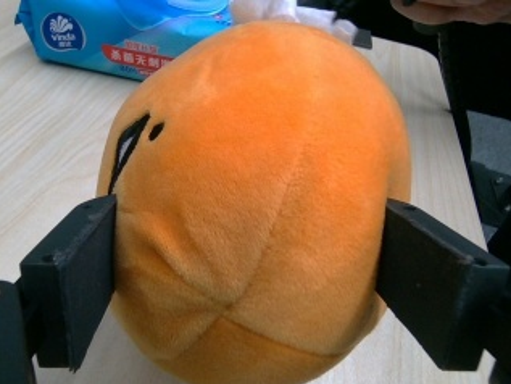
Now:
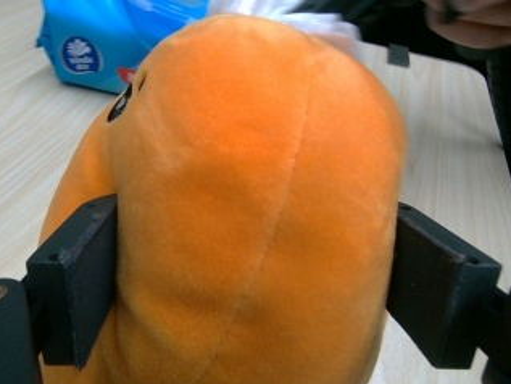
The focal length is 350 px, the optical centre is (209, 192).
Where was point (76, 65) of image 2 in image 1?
[58, 42]
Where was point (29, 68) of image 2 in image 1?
[7, 46]
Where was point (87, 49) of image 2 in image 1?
[70, 25]
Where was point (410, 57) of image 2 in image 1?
[372, 40]
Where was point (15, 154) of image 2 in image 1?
[3, 129]
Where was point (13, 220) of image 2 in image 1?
[10, 190]
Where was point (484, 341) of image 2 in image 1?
on the gripper
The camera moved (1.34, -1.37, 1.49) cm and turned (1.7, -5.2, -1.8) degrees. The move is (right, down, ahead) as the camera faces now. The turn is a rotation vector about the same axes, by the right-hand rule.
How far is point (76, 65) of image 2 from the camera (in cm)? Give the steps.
In image 1: (58, 42)
Lens distortion: small
With the camera's turn undone = (58, 42) rotated by (-1.7, 5.2, 1.8) degrees = (100, 55)
Shift in x = 100 − 76 = 24 px
Pixels from centre = 100 − 209 = -109 px
Depth = (focal length × move right − pixels from centre × move ahead) ÷ shift = (350 × 1.34 − (-109) × 1.49) ÷ 24 = (469 − (-162.41)) ÷ 24 = 631.41 ÷ 24 = 26.3 cm
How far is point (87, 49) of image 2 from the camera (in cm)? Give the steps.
In image 1: (70, 25)
Lens distortion: small
With the camera's turn undone = (70, 25) rotated by (-1.7, 5.2, 1.8) degrees = (112, 39)
Shift in x = 112 − 87 = 25 px
Pixels from centre = 112 − 209 = -97 px
Depth = (focal length × move right − pixels from centre × move ahead) ÷ shift = (350 × 1.34 − (-97) × 1.49) ÷ 25 = (469 − (-144.53)) ÷ 25 = 613.53 ÷ 25 = 24.5 cm
